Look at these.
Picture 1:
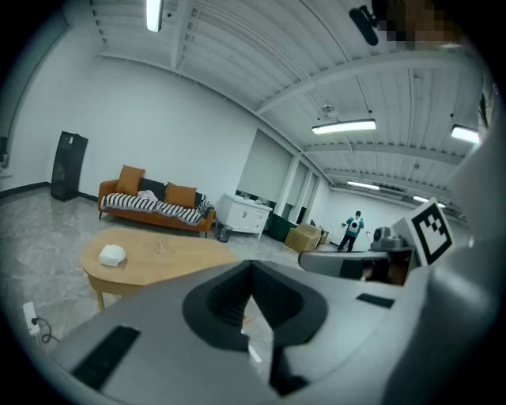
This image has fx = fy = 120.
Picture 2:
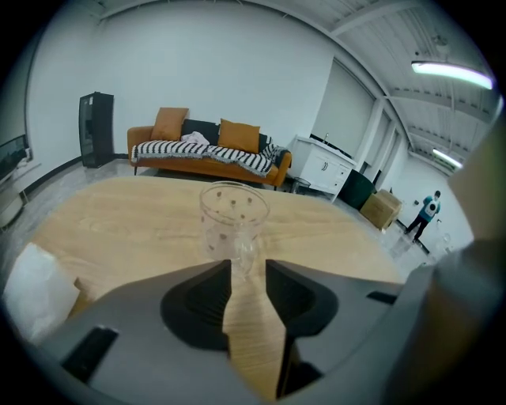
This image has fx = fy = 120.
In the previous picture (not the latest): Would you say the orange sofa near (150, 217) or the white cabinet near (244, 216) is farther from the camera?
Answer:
The white cabinet
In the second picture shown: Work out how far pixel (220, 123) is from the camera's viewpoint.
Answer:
1.30m
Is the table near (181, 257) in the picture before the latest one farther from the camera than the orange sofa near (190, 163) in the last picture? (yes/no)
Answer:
No
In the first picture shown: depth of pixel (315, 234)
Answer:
2.84m
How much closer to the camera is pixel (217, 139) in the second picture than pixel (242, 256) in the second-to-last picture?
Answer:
0.40m
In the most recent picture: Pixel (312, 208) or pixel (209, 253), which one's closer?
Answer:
Pixel (209, 253)
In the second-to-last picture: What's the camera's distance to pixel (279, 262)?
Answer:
1.95m
